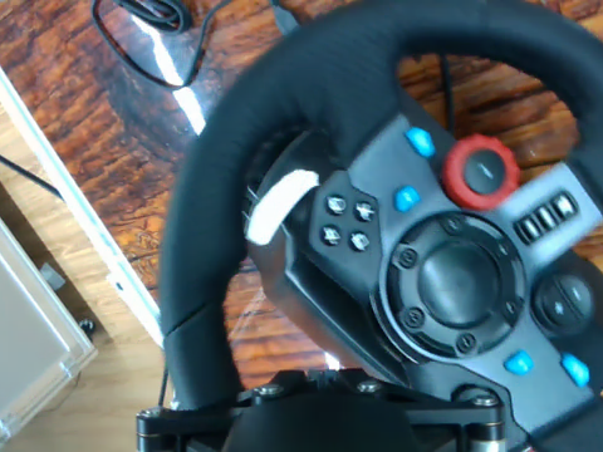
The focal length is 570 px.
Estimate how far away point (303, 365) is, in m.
0.593
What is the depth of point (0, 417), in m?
1.802
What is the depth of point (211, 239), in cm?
24.0
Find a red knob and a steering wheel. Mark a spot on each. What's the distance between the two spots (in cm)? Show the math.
Red knob: pixel (479, 168), depth ~ 24.9 cm
Steering wheel: pixel (320, 83), depth ~ 25.3 cm
Offset across the image ~ 7.9 cm
Depth offset = 25.3 - 24.9 = 0.4 cm
Distance = sqrt(offset across the image**2 + depth offset**2) = sqrt(7.9**2 + 0.4**2) = 7.9 cm
